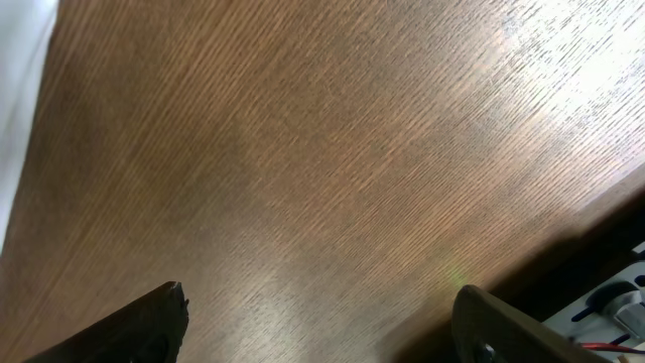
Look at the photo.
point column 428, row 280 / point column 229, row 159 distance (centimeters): 15.1
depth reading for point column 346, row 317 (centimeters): 23.3
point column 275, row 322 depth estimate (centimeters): 23.3
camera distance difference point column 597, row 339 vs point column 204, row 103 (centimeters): 3.7
